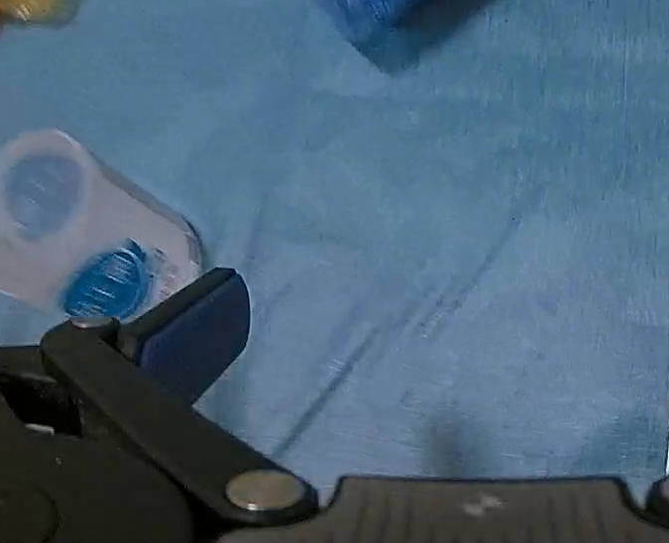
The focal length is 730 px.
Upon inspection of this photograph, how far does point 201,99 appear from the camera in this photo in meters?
0.329

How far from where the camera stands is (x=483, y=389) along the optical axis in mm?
250

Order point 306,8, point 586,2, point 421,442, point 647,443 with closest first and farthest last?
point 647,443 → point 421,442 → point 586,2 → point 306,8

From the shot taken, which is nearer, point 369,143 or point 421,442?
point 421,442

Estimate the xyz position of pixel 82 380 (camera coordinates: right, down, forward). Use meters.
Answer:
(-0.030, 0.014, 0.084)

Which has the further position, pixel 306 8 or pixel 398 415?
pixel 306 8

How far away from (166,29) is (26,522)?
1.079 feet

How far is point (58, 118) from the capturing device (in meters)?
0.358

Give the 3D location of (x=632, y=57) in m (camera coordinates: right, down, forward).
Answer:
(0.116, -0.081, 0.263)

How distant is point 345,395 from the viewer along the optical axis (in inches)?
10.52

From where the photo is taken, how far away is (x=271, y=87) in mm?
317

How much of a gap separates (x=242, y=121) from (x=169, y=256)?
0.247 ft

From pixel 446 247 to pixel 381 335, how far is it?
40 mm

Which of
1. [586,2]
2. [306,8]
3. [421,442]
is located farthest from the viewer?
[306,8]

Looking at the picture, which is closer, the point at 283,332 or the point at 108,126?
the point at 283,332

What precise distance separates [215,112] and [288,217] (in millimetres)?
66

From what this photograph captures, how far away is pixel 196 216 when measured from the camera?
0.311 meters

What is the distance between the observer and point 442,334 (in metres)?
0.261

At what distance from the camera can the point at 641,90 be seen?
0.258 metres

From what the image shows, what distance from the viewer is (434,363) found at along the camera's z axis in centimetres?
25.9

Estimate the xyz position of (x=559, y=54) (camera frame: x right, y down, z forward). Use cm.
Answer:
(8.9, -8.5, 27.4)

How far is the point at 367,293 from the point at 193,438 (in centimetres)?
20.3

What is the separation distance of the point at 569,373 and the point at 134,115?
22.7 cm
